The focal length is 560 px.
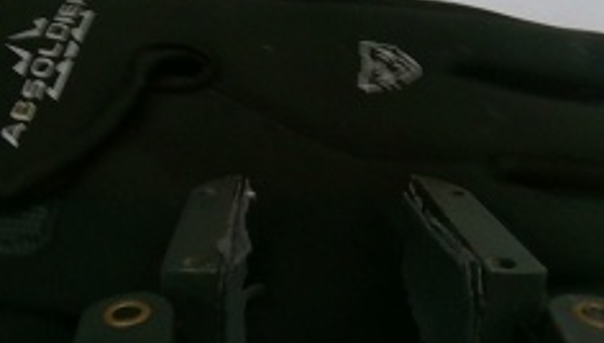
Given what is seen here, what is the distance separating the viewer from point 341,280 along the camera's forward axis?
0.120 m

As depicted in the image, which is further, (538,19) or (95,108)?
(538,19)

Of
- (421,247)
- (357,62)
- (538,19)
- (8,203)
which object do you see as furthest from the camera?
(538,19)

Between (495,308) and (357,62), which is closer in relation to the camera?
(495,308)

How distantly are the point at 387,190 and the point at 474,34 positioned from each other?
63 mm

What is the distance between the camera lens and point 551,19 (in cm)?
18.5

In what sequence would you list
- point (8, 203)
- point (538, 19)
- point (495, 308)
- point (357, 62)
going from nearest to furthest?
point (495, 308), point (8, 203), point (357, 62), point (538, 19)

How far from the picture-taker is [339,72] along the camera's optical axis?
0.484 ft

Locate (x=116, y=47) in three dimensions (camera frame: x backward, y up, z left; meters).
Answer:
(-0.147, 0.033, 0.049)

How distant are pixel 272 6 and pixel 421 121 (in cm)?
5.8

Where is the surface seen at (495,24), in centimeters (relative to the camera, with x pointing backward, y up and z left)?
(-16.7, 4.3, -5.7)

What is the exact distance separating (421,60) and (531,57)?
3.3 cm

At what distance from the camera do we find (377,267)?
0.395 ft

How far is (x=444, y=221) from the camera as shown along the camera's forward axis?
90mm

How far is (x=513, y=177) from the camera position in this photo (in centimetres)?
13.8

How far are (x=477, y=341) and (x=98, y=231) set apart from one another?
7.8 centimetres

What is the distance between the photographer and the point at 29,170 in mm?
116

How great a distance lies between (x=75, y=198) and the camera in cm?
11.9

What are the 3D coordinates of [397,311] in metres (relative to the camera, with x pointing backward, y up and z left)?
(-0.119, -0.030, -0.020)

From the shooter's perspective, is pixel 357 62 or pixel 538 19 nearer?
pixel 357 62

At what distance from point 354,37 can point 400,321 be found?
0.261 ft

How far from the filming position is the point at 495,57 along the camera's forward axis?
0.159 meters
